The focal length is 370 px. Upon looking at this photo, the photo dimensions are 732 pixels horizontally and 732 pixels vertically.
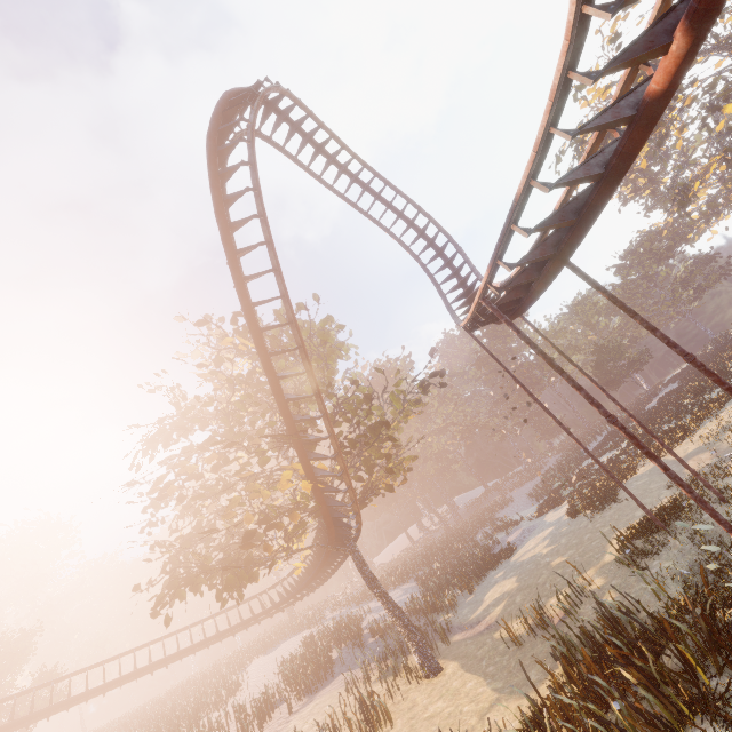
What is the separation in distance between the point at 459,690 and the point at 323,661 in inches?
528

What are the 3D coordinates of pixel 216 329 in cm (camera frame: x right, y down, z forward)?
(-953, -230, 2336)

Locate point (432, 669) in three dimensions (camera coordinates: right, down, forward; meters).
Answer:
(2.82, 12.81, 15.44)

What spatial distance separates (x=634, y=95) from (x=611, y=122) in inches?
29.2

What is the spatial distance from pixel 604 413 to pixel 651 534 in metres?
10.0

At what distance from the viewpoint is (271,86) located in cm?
1402

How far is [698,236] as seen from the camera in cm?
5081

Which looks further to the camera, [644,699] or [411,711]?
[411,711]

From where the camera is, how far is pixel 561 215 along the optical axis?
22.5 ft

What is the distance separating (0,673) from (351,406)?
1567 inches

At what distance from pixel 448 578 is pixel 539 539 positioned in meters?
8.80

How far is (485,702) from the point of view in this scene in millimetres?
11789

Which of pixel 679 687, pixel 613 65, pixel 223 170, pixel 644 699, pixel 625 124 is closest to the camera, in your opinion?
pixel 613 65

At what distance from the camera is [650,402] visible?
4425 cm

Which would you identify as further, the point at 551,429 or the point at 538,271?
the point at 551,429

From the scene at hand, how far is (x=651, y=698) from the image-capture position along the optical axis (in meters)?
6.23

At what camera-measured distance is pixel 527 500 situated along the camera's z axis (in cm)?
4753

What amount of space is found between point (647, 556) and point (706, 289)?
5853cm

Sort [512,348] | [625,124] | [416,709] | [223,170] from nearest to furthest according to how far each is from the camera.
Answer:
1. [625,124]
2. [223,170]
3. [416,709]
4. [512,348]

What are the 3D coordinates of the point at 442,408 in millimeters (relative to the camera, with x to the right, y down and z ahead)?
(14898, 8401, 71688)

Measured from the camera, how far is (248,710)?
22656 mm

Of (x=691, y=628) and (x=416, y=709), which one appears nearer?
(x=691, y=628)

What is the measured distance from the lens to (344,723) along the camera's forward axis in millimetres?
15172
